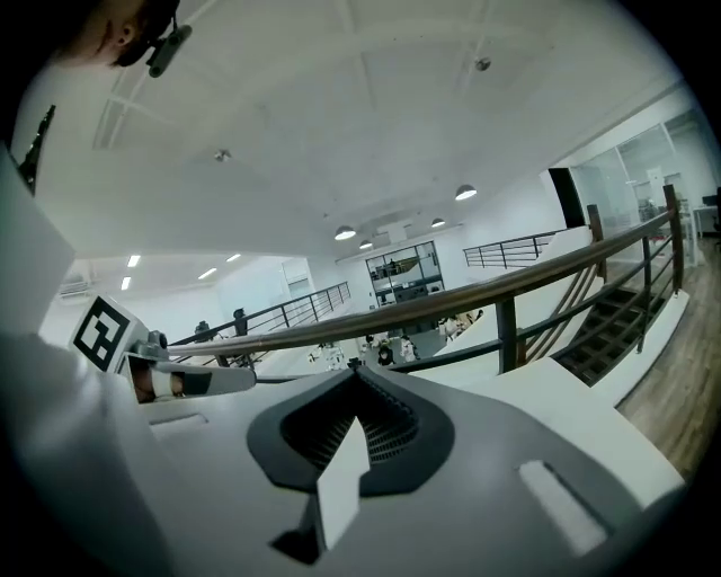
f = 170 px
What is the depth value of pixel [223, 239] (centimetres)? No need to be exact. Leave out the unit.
250
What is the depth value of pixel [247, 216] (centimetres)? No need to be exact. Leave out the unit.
285
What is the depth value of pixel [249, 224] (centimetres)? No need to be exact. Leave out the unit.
295
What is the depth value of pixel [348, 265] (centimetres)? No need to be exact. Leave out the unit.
750
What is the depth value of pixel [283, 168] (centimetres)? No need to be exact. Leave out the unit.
270
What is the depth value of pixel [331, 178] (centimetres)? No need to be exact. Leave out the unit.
347
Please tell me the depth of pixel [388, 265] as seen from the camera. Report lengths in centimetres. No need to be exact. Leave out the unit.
728
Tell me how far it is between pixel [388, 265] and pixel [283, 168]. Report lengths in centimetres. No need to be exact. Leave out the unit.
546
